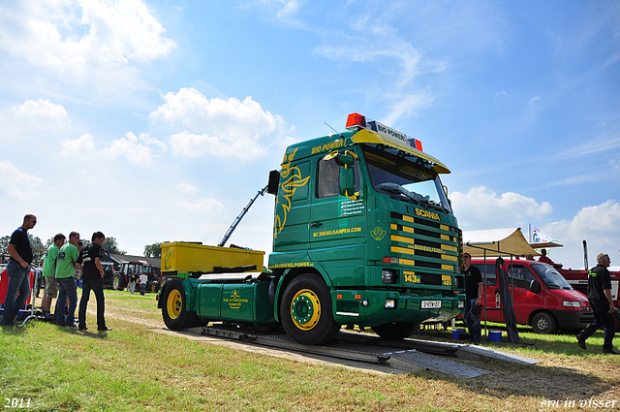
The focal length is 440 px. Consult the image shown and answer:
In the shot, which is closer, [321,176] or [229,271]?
[321,176]

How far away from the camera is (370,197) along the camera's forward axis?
658 centimetres

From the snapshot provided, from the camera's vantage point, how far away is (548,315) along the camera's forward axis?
37.6ft

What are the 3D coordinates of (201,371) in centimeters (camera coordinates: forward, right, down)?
(509, -126, 192)

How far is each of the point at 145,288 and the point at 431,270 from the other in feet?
94.0

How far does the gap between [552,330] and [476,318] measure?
363 cm

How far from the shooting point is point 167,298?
10.7m

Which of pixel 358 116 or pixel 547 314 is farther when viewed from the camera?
pixel 547 314

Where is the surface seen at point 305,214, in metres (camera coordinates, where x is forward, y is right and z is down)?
(7.53, -0.07, 0.15)

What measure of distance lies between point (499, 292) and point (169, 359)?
6861mm

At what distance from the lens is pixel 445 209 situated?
24.6 ft

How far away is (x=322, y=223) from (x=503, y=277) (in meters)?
4.58

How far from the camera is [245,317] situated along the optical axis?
8.38 meters

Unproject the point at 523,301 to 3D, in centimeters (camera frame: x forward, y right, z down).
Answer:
(1184, 574, 255)

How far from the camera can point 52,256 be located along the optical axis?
30.4 ft

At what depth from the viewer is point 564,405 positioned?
14.7 feet

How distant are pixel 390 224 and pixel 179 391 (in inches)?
142

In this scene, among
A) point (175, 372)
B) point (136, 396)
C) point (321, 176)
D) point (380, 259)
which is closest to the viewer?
point (136, 396)

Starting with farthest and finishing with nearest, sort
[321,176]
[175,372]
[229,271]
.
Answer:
[229,271]
[321,176]
[175,372]

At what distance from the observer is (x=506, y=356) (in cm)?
712

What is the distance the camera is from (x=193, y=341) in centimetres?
763

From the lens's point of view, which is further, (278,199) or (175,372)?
(278,199)

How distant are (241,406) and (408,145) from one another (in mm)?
5392
